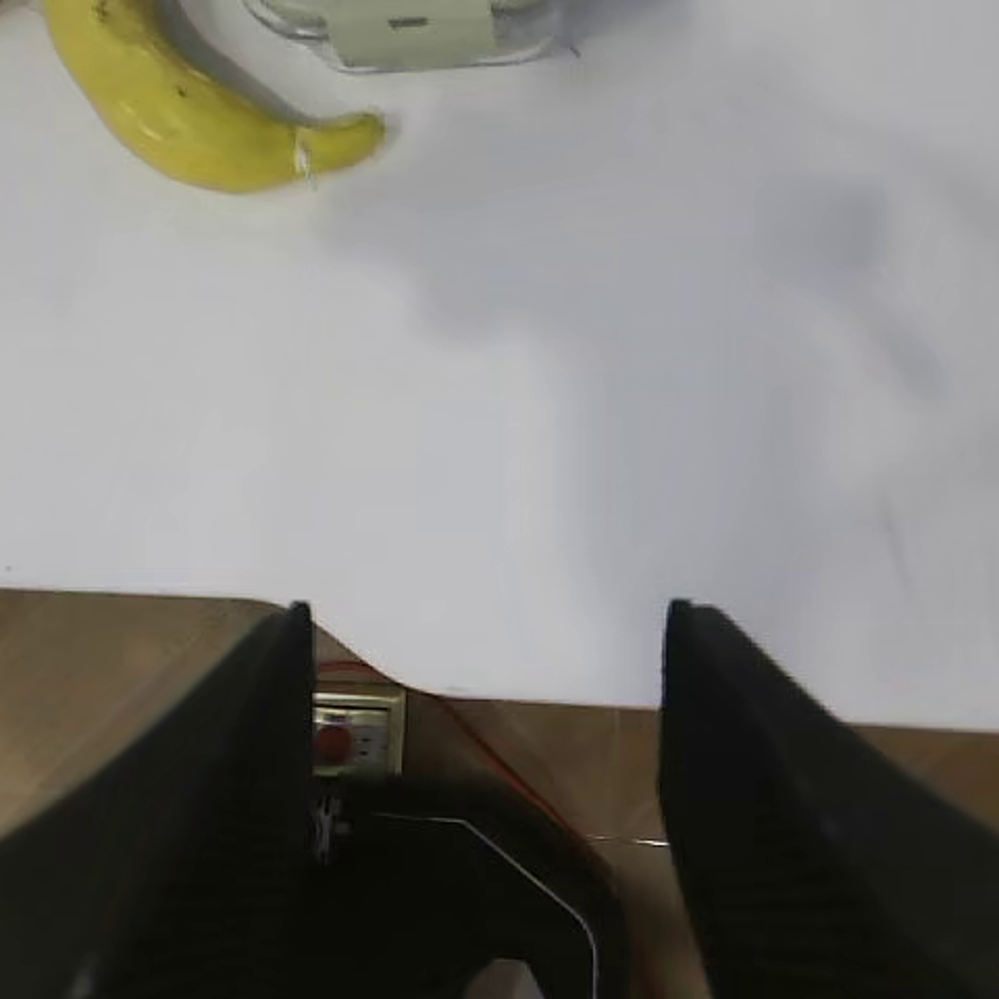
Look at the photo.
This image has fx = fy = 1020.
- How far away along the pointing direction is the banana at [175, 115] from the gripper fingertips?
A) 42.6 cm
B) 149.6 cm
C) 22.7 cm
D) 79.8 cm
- C
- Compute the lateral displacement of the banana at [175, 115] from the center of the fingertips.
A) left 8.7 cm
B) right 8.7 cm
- A
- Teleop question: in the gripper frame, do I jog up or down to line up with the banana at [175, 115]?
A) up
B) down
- A
